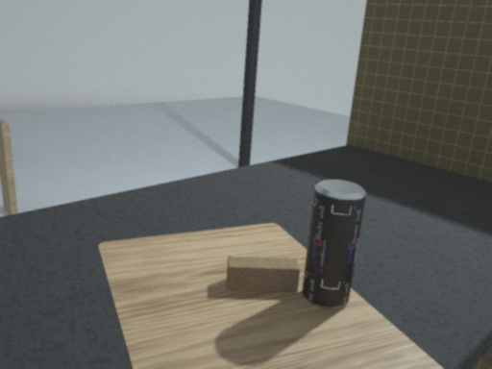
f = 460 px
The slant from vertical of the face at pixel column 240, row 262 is 89 degrees.
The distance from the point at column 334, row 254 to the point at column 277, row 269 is 74 millimeters.
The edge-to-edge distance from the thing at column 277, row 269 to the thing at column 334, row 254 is 5 millimeters.
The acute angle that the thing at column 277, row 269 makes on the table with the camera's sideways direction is 3 degrees.
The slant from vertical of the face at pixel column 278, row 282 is 0 degrees.
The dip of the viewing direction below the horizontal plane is 19 degrees.
